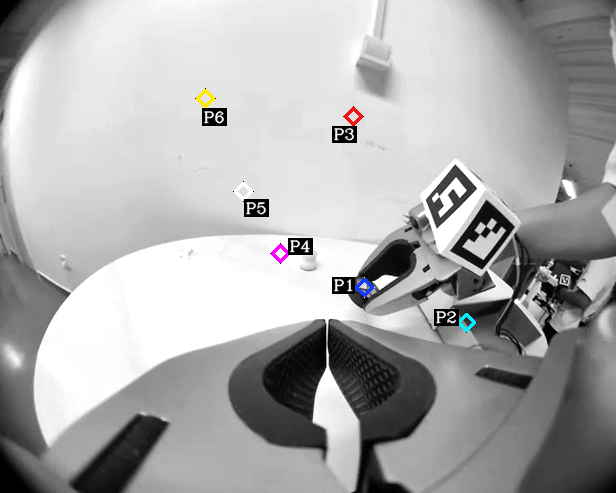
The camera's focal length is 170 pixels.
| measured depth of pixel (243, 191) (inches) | 18.4 |
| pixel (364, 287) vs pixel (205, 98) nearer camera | pixel (364, 287) |
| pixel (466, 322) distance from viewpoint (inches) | 7.9 |
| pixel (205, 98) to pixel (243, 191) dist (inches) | 11.4 |
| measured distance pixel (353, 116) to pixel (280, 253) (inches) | 16.9 |
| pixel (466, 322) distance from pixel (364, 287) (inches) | 7.8 |
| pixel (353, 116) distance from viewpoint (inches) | 15.0 |
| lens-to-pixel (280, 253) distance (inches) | 16.9 |
